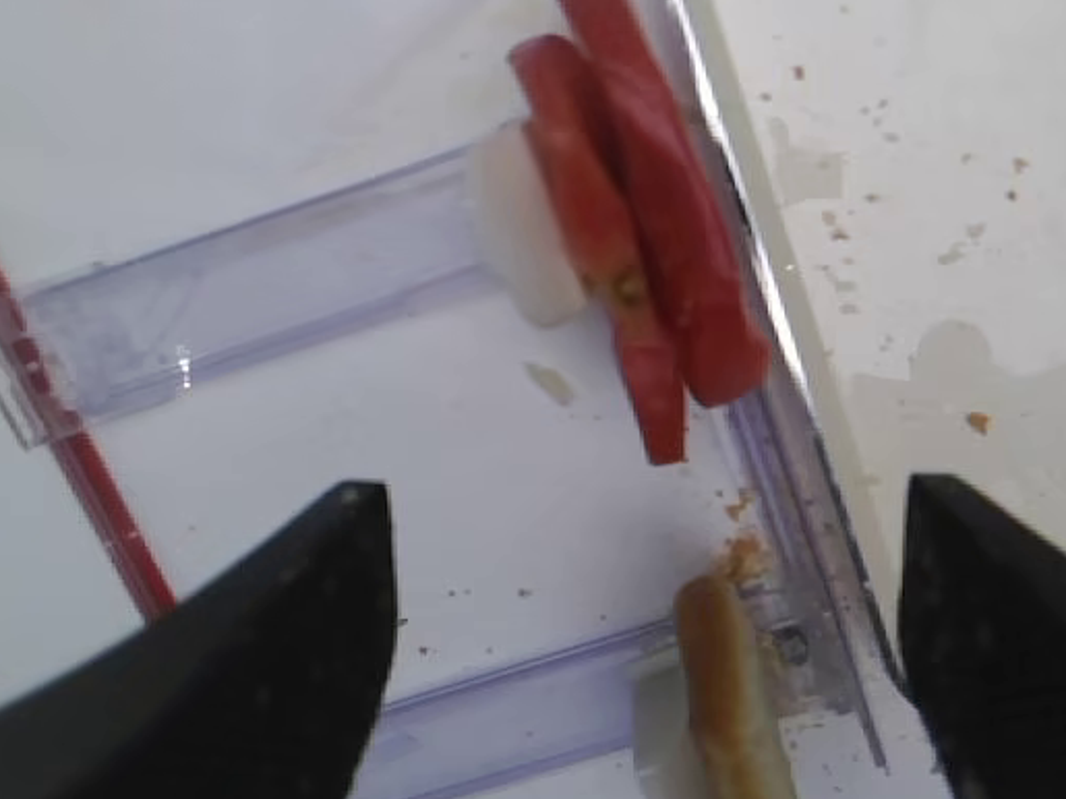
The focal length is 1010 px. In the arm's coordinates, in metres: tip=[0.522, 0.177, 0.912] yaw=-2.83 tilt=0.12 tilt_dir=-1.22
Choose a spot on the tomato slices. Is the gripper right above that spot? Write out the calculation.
Tomato slices: pixel (640, 280)
Going straight down, the gripper lands at: (645, 355)
Error right in the picture ≈ -0.001 m
Error up in the picture ≈ 0.015 m
Picture right, in the arm's axes = (cos(yaw), sin(yaw)) = (cos(-2.83), sin(-2.83)) = (-0.952, -0.307)
Picture up, in the arm's axes = (-sin(yaw), cos(yaw)) = (0.307, -0.952)
Move = error right * picture right + error up * picture up = -0.001 * (-0.952, -0.307) + 0.015 * (0.307, -0.952) = (0.006, -0.014) m
Target = tip + move = (0.522, 0.177) + (0.006, -0.014) = (0.528, 0.163) m
Distance to move = sqrt(0.006^2 + (-0.014)^2) = 0.015 m
Lined up (within 0.02 m)? 0.015 < 0.02, so yes
